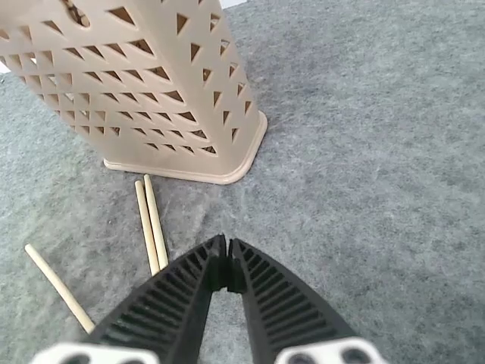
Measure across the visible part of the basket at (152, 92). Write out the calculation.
Real size ≈ 14.2 cm
Edges: (34, 92), (249, 92)
Apparent size = 249 - 34 = 215 px
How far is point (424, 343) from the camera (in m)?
0.15
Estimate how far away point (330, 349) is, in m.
0.07
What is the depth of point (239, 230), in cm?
21.6
